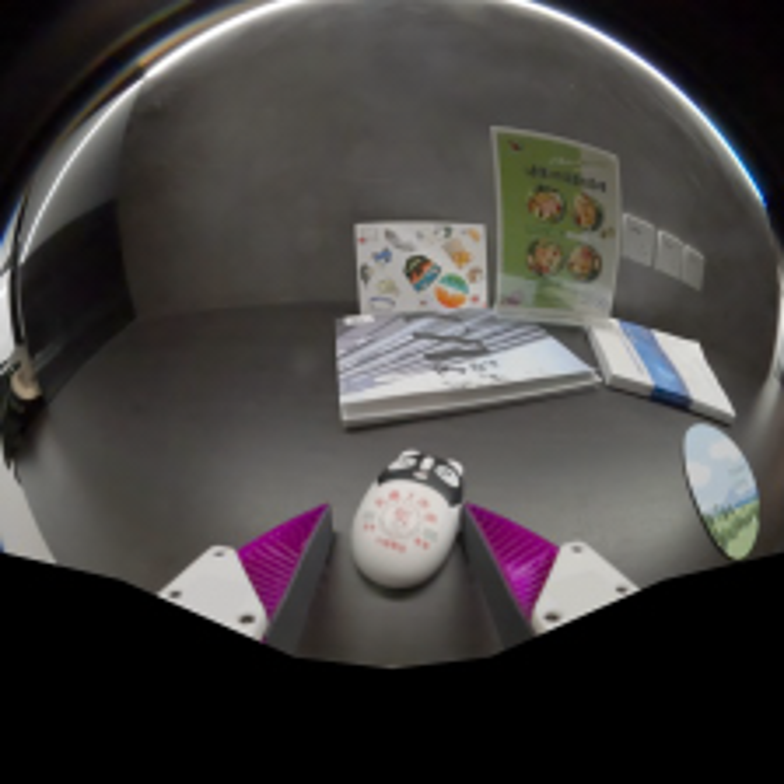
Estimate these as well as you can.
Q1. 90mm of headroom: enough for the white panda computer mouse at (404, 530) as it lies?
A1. yep

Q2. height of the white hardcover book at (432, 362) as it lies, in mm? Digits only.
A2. 26

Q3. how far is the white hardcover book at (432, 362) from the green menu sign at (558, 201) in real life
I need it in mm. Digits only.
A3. 314

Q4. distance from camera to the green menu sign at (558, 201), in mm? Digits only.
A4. 331

